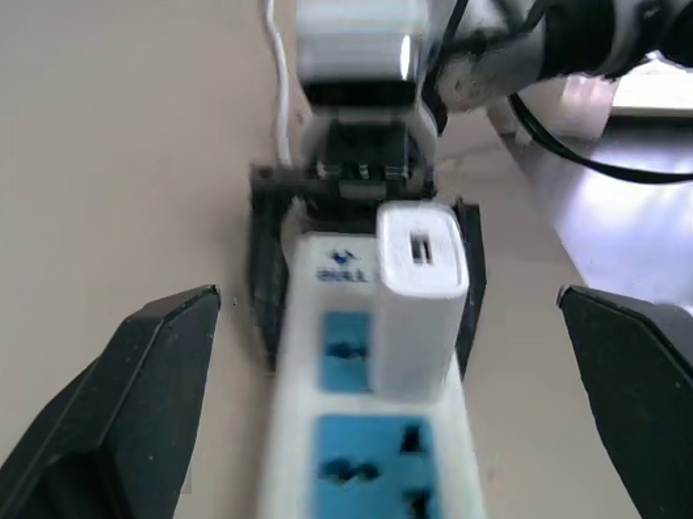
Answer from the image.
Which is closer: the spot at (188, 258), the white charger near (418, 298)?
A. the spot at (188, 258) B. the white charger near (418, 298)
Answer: B
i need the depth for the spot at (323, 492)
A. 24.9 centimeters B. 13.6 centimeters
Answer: B
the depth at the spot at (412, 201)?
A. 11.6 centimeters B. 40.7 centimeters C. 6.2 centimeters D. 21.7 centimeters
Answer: D
